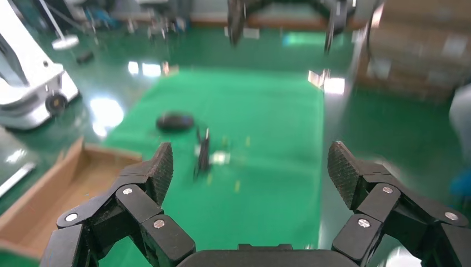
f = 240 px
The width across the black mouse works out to 53 mm.
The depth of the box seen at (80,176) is 581 mm.
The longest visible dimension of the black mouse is 108 mm.
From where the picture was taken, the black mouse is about 674 mm away.
